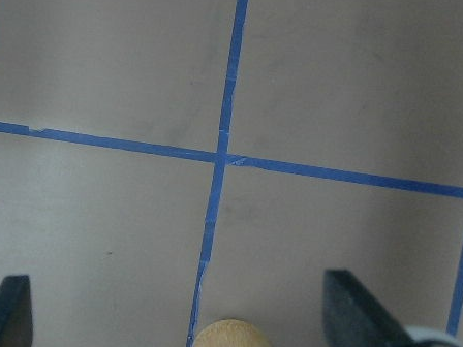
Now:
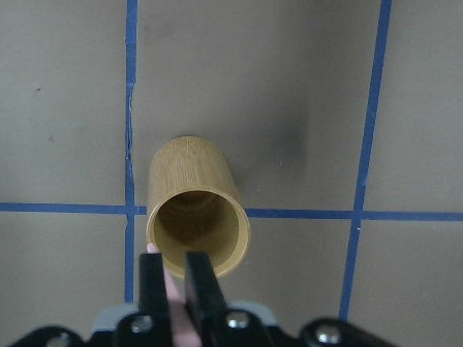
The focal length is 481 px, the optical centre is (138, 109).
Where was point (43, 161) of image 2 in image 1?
[101, 327]
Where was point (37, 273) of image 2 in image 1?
out of view
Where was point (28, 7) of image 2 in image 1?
[114, 172]
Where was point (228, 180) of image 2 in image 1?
out of view
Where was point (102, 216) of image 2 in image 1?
out of view
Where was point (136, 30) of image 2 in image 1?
[218, 210]
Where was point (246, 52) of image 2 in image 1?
[326, 247]
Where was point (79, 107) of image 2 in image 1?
[147, 278]
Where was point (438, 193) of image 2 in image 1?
out of view
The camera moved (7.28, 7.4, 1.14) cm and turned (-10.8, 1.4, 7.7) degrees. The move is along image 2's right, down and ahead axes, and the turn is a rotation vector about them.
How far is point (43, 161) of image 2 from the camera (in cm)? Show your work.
Match in image 1: (101, 327)
Lens distortion: small
Corrected for the turn = (101, 327) rotated by (10.8, -1.4, -7.7) degrees = (114, 229)
Shift in x = 114 - 43 = 71 px
Pixels from centre = 114 - 138 = -24 px
Depth = (focal length * move right - pixels from centre * move ahead) / shift = (481 * 7.28 - (-24) * 1.14) / 71 = (3501.68 - (-27.36)) / 71 = 3529.04 / 71 = 49.7 cm
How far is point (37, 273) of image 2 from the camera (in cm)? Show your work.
Match in image 1: out of view, so can't triangulate
Depth by eye ≈ 53.4 cm
